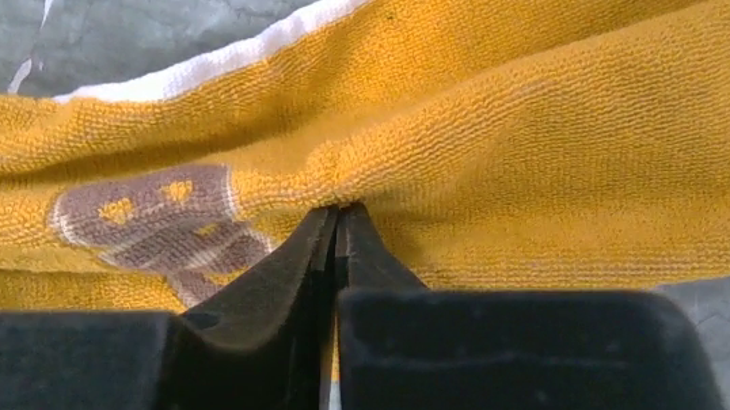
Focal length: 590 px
Am I to the right of the cloth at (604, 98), meaning I should slide left? No.
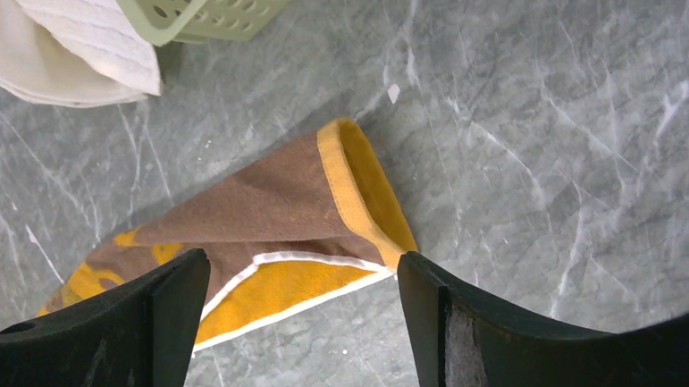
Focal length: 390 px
Am I to the right of the plain cream-white cloth towel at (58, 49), meaning I should slide left? Yes.
